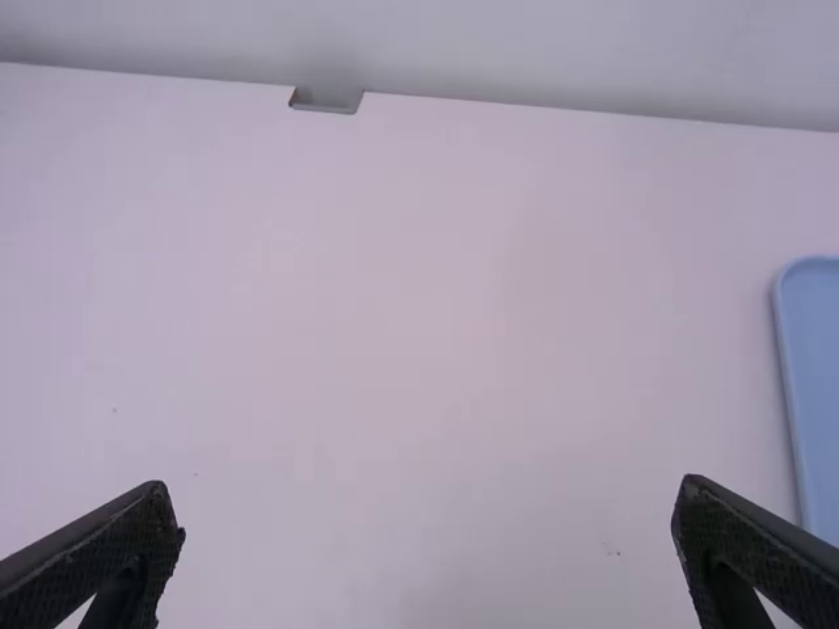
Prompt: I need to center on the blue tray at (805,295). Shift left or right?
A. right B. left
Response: A

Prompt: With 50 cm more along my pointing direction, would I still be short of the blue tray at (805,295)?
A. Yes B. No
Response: B

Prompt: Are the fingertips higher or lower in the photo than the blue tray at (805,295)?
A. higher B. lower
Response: B

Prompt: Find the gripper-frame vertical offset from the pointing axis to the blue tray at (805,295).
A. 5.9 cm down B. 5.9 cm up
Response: A

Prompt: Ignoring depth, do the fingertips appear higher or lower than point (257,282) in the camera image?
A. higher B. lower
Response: B

